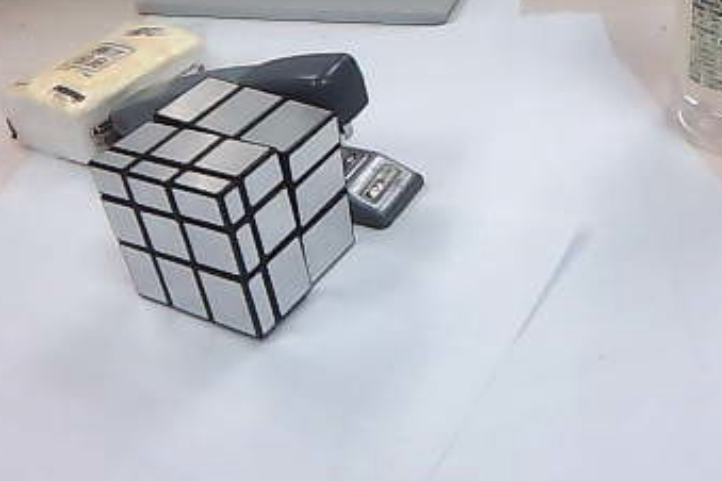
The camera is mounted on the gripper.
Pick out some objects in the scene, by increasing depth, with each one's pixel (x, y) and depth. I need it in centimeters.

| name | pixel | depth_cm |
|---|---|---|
| white mirror cube puzzle | [226, 207] | 28.4 |
| small grey USB device | [380, 188] | 36.2 |
| yellow and white eraser | [67, 109] | 39.9 |

